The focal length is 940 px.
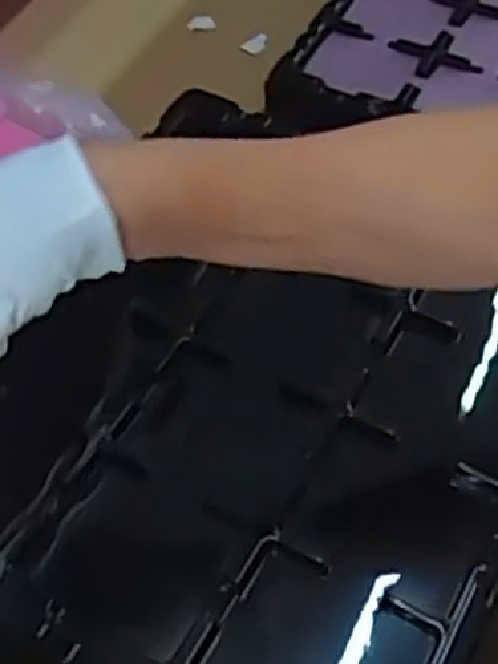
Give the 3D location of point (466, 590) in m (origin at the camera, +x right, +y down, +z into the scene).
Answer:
(0.106, 0.125, 0.461)

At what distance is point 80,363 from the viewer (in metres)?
0.56

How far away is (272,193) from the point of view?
351 millimetres

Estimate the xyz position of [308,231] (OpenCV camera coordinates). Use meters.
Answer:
(0.023, -0.039, 0.360)

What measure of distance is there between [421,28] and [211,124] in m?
0.24

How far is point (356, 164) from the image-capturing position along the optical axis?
1.171 ft

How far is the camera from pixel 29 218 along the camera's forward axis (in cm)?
31.9

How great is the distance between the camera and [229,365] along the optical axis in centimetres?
53.5

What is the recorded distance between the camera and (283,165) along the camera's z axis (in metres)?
0.36

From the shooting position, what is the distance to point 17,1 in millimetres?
832

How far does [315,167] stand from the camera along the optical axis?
1.175ft

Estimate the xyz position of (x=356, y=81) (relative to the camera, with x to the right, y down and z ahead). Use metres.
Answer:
(0.087, -0.202, 0.739)

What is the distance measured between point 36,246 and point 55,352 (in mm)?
239

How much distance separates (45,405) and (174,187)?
26.4 cm

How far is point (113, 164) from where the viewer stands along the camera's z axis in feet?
1.07
